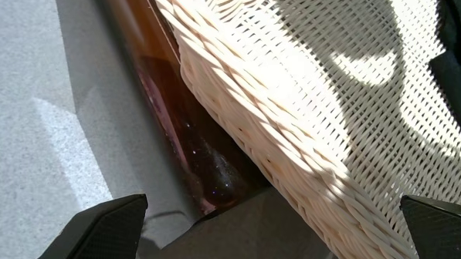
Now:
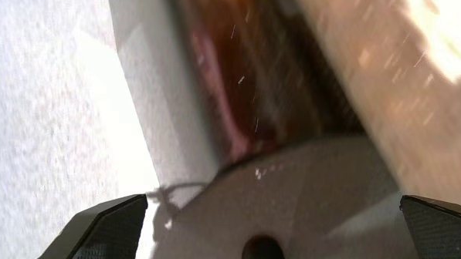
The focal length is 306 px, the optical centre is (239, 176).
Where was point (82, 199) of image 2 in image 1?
hidden
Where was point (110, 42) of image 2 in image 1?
[68, 106]
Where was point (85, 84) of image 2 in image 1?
[46, 146]
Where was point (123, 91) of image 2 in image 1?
[84, 148]
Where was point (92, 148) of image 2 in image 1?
[57, 206]
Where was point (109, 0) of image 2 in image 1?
[64, 67]
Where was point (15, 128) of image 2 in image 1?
out of view
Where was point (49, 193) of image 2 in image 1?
[16, 256]
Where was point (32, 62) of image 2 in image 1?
out of view
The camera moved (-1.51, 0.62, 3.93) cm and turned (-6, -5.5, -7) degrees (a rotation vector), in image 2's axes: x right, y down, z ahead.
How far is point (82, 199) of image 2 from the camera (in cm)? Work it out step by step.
Match in image 1: hidden, so can't triangulate
Depth ≈ 43.6 cm
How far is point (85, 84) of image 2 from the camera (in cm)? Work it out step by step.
Match in image 1: (46, 146)
Lens distortion: small
With the camera's turn undone = (46, 146) rotated by (6, 5.5, 7) degrees = (88, 95)
Parallax in y = 95 - 84 = 11 px
Pixels from centre = 95 - 176 = -81 px
Depth = (focal length * move down - pixels from centre * move ahead) / parallax = (306 * 0.62 - (-81) * 3.93) / 11 = (189.72 - (-318.33)) / 11 = 508.05 / 11 = 46.2 cm
